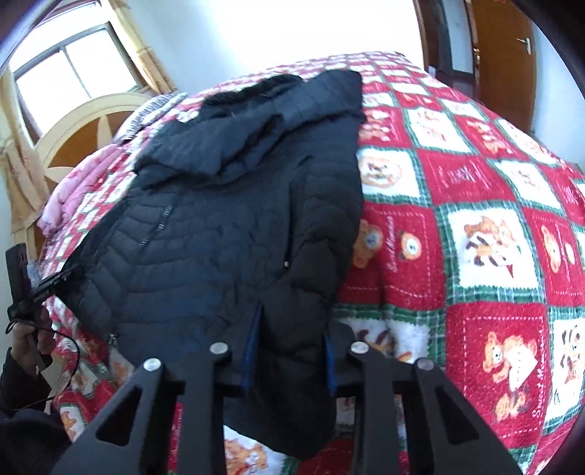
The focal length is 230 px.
[request] Not the pixel distance, the real one: how far is point (244,403) from point (366,292)?
A) 14.6 cm
B) 9.1 cm
[reply] B)
[request] How far away from the viewer does point (244,403) sit?
A) 22.1 cm
B) 5.6 cm
C) 14.0 cm
D) 8.8 cm
[reply] D)
[request] Estimate depth: point (404,194).
A) 9.6 cm
B) 25.8 cm
C) 15.7 cm
D) 42.3 cm
[reply] C)
[request] In terms of depth, which comes first from the camera: point (267,327) or point (144,324)?
A) point (267,327)
B) point (144,324)
[reply] A)
